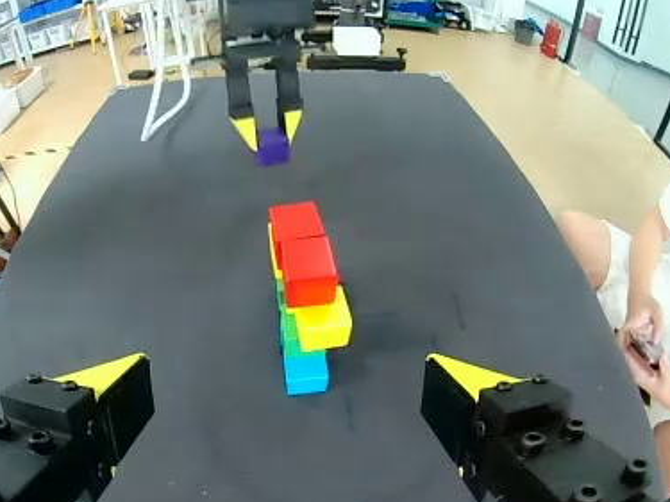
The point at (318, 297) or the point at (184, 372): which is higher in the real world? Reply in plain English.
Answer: Of the point at (318, 297) and the point at (184, 372), the point at (318, 297) is higher.
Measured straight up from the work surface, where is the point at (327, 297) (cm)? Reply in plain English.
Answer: Relative to the work surface, the height of the point at (327, 297) is 9.7 centimetres.
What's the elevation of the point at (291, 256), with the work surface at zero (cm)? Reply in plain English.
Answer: The point at (291, 256) is 11.5 centimetres above the work surface.
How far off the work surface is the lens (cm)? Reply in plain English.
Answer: The lens's height over the work surface is 28.4 centimetres.
